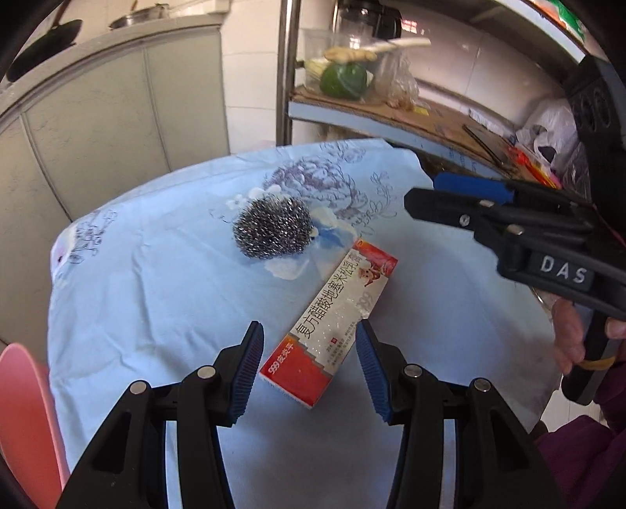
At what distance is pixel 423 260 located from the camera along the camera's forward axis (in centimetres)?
22.7

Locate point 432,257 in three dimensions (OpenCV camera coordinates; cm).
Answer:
(12.7, -0.9, 23.1)

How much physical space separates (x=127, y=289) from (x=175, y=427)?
0.130 m

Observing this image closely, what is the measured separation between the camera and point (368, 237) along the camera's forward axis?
0.782 ft

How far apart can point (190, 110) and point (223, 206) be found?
2.431 ft

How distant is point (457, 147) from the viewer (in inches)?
14.40

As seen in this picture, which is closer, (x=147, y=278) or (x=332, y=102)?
(x=147, y=278)

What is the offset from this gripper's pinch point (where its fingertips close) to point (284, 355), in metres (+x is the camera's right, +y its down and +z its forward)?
(-0.016, 0.020, 0.011)

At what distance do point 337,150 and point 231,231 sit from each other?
0.621ft

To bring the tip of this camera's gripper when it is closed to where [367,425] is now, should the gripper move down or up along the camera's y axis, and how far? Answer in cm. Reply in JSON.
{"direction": "down", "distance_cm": 7.4}

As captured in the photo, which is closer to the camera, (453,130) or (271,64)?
(453,130)

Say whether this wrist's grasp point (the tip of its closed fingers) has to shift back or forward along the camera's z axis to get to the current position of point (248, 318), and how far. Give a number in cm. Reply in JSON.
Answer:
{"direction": "forward", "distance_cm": 4.7}

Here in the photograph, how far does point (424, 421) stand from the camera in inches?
2.04

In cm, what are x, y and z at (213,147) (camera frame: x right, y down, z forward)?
(-42.8, -52.0, 90.3)

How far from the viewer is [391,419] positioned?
0.063 m

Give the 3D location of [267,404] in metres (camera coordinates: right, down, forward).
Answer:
(-0.030, 0.092, 0.141)

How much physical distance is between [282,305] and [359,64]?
0.459 meters

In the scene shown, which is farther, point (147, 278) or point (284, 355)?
point (147, 278)

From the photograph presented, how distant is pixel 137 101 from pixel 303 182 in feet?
2.084

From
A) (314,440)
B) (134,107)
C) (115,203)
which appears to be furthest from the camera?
(134,107)

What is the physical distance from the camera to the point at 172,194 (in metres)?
0.238

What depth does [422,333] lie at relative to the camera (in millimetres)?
181

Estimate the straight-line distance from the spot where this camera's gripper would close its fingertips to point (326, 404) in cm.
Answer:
6.1

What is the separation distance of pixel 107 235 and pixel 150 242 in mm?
70

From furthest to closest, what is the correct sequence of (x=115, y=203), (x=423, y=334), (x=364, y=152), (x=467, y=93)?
(x=467, y=93), (x=364, y=152), (x=115, y=203), (x=423, y=334)

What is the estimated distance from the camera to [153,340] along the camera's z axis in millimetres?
154

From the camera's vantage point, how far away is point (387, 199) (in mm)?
277
